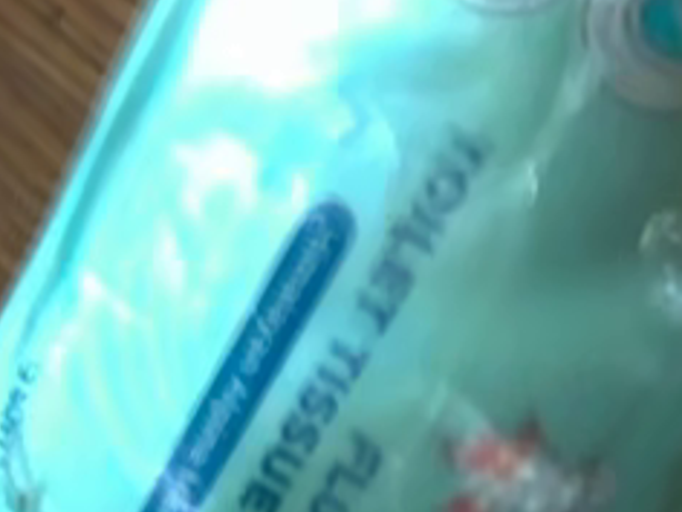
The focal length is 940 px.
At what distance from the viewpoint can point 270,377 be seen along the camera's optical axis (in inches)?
3.15

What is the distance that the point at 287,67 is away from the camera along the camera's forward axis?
3.18 inches

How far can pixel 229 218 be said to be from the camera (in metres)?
0.081

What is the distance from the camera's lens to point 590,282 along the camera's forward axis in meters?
0.073

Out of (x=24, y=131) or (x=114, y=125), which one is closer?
(x=114, y=125)

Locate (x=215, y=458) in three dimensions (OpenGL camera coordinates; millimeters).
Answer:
(-11, -17, -81)

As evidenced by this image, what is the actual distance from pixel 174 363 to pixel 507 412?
0.094 feet

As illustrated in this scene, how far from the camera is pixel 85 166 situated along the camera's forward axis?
0.085m

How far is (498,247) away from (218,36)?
0.097 feet

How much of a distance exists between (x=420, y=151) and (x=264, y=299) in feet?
0.059

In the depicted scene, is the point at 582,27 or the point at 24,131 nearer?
the point at 582,27

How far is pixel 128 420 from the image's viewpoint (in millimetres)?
83

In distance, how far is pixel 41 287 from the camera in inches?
3.40

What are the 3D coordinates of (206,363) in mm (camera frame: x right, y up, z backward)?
(-11, -9, -81)

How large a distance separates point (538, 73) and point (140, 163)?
34 mm

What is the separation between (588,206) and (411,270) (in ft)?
0.050

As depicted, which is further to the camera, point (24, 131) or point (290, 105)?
point (24, 131)

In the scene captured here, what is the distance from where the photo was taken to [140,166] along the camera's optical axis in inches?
3.25

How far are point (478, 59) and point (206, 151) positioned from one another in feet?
0.079

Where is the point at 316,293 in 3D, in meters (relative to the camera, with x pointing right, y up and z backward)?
(-0.002, -0.003, -0.079)

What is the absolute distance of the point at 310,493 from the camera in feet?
0.261
